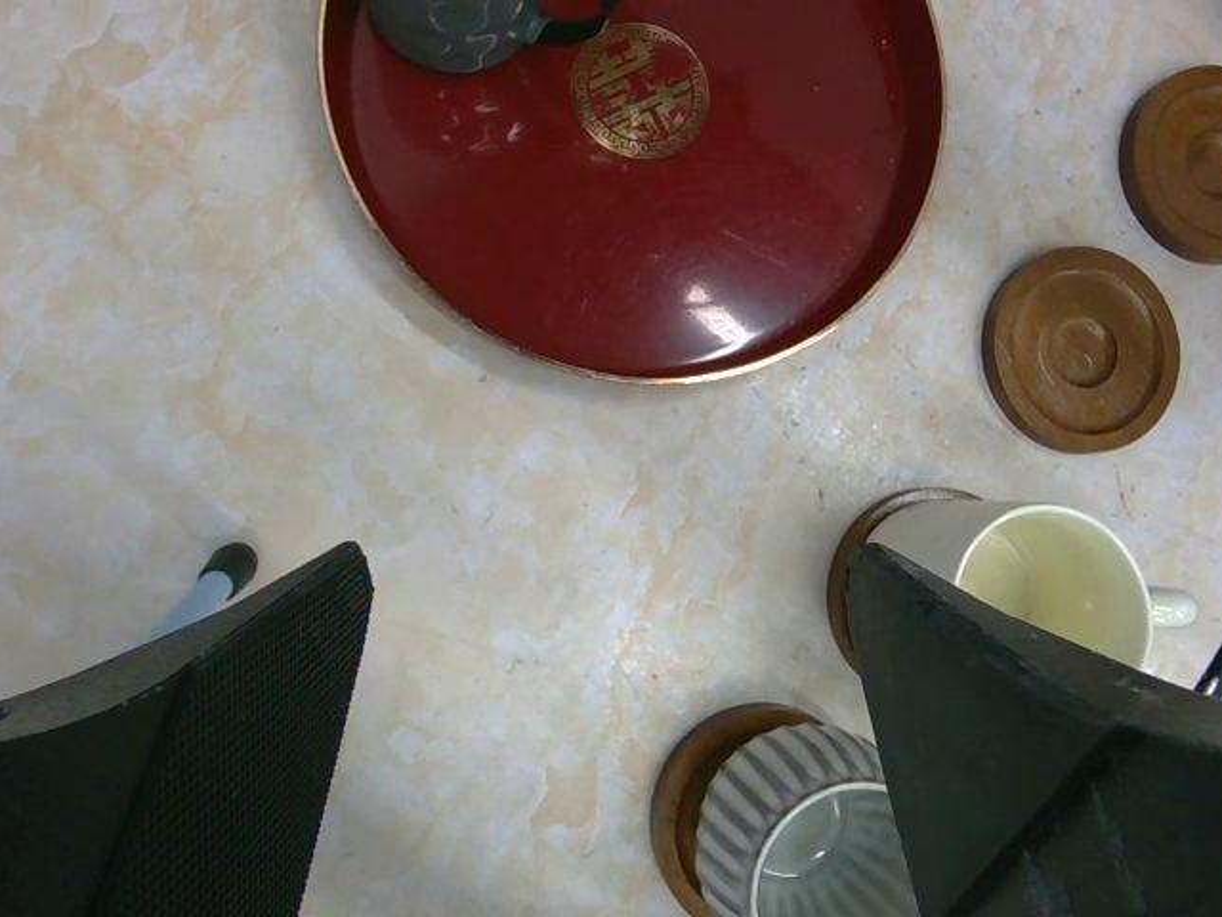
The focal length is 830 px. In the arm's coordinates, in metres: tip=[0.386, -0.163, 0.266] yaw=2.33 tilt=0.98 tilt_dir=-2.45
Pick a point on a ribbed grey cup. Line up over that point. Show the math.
Ribbed grey cup: at (810, 763)
Spot straight below the gripper: (550, 557)
Offset right in the image ≈ 0.104 m
Offset up in the image ≈ -0.082 m
Image right, in the arm's axes = (cos(yaw), sin(yaw)) = (cos(2.33), sin(2.33)) = (-0.688, 0.725)
Image up, in the arm's axes = (-sin(yaw), cos(yaw)) = (-0.725, -0.688)
Move = offset right · image right + offset up · image up = 0.104 · (-0.688, 0.725) + (-0.082) · (-0.725, -0.688) = (-0.012, 0.132) m
Target = tip + move = (0.386, -0.163) + (-0.012, 0.132) = (0.374, -0.031) m
Distance to move = √((-0.012)² + 0.132²) = 0.133 m
Lined up before moving (within 0.02 m)? 0.133 ≥ 0.02, so no
